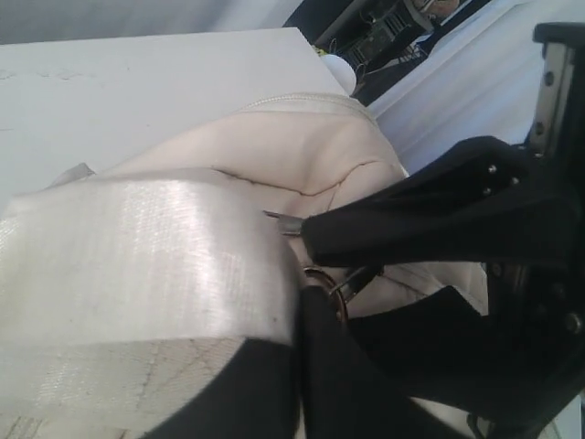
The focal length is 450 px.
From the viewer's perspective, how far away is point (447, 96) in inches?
93.27

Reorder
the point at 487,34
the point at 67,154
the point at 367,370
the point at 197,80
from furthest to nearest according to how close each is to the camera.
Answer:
the point at 487,34
the point at 197,80
the point at 67,154
the point at 367,370

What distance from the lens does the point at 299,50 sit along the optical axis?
0.77 meters

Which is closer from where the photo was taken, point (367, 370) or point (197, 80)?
point (367, 370)

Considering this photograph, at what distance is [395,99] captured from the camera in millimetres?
2551

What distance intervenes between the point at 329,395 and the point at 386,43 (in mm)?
3041

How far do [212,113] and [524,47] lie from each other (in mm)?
2052

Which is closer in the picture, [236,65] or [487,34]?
[236,65]

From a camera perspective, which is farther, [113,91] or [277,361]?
[113,91]

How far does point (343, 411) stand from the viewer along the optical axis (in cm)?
6.5

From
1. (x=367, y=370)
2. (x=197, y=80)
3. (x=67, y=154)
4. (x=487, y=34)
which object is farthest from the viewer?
(x=487, y=34)

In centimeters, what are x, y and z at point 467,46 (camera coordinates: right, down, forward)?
(87.4, -75.8, 225.0)

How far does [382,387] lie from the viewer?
0.238ft

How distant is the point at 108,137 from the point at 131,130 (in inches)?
1.08

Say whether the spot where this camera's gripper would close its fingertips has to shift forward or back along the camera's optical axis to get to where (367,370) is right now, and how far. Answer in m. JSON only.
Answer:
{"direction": "back", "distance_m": 0.042}

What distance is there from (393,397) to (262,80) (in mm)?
593

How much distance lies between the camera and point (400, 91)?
252.5cm

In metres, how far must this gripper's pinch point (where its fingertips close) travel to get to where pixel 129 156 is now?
0.32

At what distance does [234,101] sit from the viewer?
21.65 inches

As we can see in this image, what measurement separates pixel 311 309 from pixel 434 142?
251.3 cm

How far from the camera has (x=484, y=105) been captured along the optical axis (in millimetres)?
2250

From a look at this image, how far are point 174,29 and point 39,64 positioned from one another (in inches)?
12.69

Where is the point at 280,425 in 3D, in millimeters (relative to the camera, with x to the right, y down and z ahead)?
(-2, 31, 62)

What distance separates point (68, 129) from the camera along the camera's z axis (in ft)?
1.22

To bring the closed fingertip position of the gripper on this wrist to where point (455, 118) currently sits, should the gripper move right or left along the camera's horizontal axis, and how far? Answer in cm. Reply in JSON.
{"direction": "right", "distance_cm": 85.7}

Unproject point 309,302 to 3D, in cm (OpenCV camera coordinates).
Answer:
(0.4, 2.4, 10.4)

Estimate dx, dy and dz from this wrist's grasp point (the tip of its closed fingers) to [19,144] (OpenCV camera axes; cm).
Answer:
(-20.2, -7.3, 21.6)
